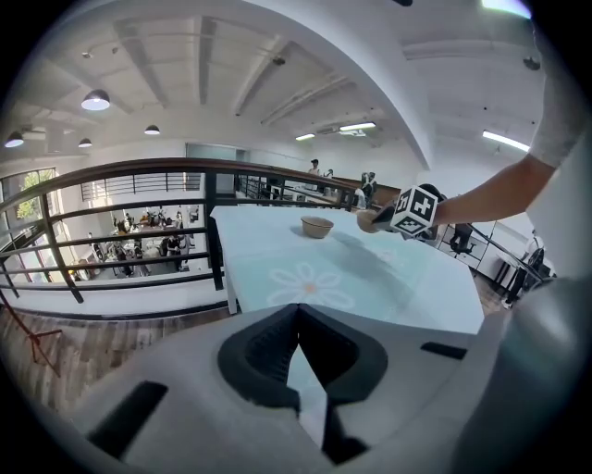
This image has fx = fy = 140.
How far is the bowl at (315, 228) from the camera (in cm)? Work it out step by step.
Physical size: about 9.2 cm
Edge pixels: (302, 224), (329, 230)
Size in pixels = sqrt((329 - 302)^2 + (230 - 224)^2) = 28 px
Distance from the camera = focal length * physical size / size in pixels = 140 * 9.2 / 28 = 46.0 cm
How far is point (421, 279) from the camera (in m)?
0.31
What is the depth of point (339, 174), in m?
5.29
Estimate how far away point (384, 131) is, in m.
3.50
